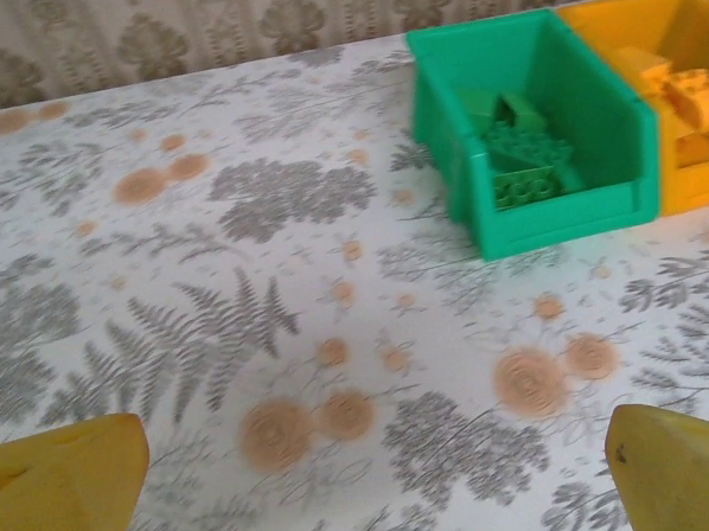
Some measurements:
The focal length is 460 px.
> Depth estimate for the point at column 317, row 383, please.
roughly 27.2 cm
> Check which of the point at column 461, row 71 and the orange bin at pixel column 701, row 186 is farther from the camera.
the point at column 461, row 71
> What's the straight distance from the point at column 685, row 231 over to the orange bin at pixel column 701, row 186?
roughly 3.9 cm
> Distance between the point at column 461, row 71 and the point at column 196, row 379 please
roughly 30.2 cm
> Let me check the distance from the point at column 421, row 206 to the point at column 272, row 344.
roughly 14.9 cm
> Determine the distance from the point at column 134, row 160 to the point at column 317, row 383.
roughly 26.4 cm
